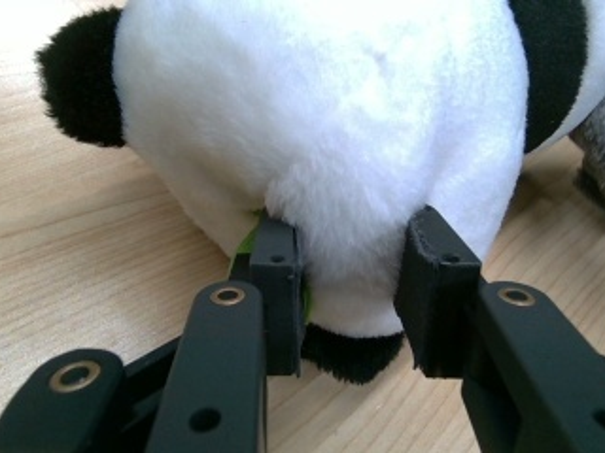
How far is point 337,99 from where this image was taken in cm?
9.4

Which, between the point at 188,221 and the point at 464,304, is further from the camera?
the point at 188,221

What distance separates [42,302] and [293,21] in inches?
4.41

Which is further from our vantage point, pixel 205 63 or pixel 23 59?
pixel 23 59

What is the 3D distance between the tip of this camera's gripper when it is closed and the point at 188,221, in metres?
0.072

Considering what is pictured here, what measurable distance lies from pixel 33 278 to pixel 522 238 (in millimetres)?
225

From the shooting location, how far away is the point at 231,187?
97mm

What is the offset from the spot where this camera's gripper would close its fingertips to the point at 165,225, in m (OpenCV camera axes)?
(-0.062, -0.008, 0.042)

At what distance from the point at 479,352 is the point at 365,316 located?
3.4 centimetres

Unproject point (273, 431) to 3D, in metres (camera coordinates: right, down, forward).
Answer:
(-0.009, 0.065, 0.130)

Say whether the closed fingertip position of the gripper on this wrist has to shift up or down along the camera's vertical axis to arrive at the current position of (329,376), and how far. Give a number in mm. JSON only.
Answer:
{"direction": "down", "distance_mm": 45}

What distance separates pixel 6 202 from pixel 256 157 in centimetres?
10.7

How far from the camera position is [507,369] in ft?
0.197

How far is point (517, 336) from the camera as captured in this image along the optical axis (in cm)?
6.1

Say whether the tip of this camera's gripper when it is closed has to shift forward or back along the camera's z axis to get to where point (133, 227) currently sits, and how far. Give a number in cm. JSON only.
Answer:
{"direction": "forward", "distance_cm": 3.8}

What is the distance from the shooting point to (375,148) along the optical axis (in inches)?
3.31

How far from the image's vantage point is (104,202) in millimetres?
153

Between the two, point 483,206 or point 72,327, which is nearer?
point 483,206

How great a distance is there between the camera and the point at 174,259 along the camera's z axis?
15.0cm

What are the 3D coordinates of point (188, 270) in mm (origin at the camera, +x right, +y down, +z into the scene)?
(-42, 16, 149)

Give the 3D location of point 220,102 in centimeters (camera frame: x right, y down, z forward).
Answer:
(-1.9, -2.9, 9.7)

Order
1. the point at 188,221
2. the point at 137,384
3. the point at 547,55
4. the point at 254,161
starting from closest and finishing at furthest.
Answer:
the point at 137,384 < the point at 254,161 < the point at 547,55 < the point at 188,221

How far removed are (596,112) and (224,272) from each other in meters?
0.199

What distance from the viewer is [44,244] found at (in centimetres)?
13.8

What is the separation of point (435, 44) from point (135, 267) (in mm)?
117

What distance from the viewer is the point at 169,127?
3.73 inches

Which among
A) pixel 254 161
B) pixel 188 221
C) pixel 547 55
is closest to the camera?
pixel 254 161
